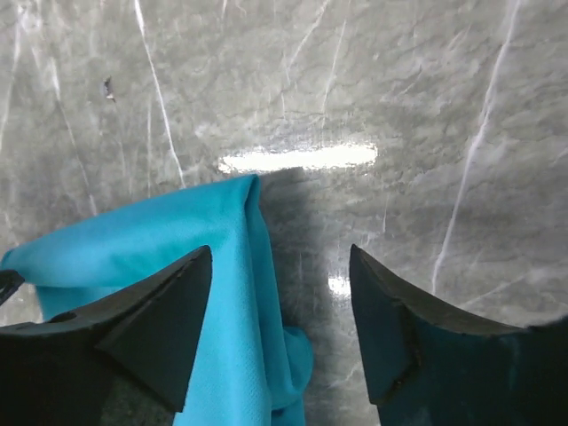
The camera's distance to the spot at [511, 82] comes out to 151 mm.
The depth of the spot at [378, 400] is 97 mm.
The spot at [399, 127] has a depth from the camera of 173 mm.
Between the spot at [195, 173] and the spot at [516, 111], the one lying at greater depth is the spot at [195, 173].
